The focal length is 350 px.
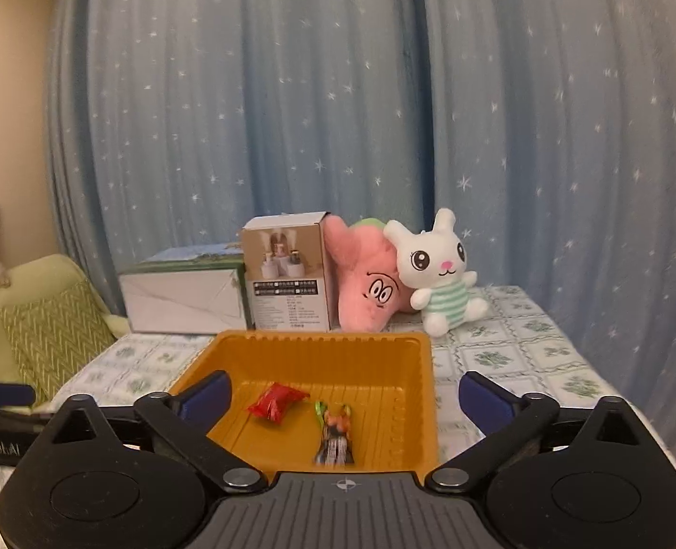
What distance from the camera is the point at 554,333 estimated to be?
1.563 ft

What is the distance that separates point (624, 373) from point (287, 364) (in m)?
0.804

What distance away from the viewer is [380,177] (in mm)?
698

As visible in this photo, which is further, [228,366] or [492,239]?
[492,239]

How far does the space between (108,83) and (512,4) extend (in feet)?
4.268

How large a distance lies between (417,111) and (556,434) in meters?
0.694

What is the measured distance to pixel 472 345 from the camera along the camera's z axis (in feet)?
1.602

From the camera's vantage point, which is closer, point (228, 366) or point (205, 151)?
point (228, 366)

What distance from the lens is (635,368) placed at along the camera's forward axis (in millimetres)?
627

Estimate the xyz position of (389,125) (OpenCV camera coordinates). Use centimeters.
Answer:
(10.0, -29.5, 65.4)

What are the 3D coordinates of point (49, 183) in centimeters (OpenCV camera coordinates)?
(-131.1, -43.1, 118.6)

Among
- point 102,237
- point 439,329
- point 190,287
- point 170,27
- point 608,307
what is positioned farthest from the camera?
point 102,237

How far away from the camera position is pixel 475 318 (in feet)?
1.709

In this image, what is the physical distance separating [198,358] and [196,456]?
0.365 metres

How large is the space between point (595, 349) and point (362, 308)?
618mm

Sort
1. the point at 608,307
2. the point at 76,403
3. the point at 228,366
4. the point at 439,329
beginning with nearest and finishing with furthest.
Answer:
the point at 76,403 → the point at 228,366 → the point at 439,329 → the point at 608,307

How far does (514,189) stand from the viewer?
0.648m

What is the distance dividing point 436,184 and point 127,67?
110.6 centimetres

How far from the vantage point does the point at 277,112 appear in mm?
802

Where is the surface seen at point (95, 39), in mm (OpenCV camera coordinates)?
(-941, -923, 908)

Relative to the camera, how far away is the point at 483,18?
523mm

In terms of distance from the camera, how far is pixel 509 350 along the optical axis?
1.507 ft

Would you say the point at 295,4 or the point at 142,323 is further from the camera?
the point at 295,4
